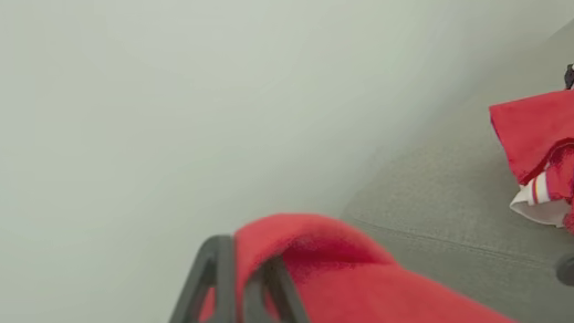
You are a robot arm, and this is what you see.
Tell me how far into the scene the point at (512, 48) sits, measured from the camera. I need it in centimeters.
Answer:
134.5 cm from the camera.
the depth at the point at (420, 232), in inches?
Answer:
It's about 24.4 in away.
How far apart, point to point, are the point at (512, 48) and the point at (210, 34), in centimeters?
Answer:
Somewhere around 85.7 cm.
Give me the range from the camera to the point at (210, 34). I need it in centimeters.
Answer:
Maybe 79.1 cm.
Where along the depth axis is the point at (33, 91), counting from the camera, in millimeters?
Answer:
Roughly 636 mm.
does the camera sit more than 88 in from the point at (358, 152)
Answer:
no
